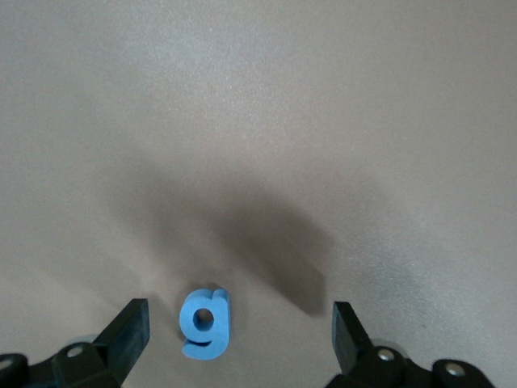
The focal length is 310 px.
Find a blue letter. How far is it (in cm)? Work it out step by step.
Location: (207, 339)
Edges: (204, 288), (204, 360)
Apparent size = 360 − 288 = 72 px
Physical size ≈ 3.4 cm
Distance = focal length × physical size / apparent size = 310 × 3.4 / 72 = 14.6 cm
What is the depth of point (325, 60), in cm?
13.8
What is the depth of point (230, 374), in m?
0.16
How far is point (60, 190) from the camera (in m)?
0.14
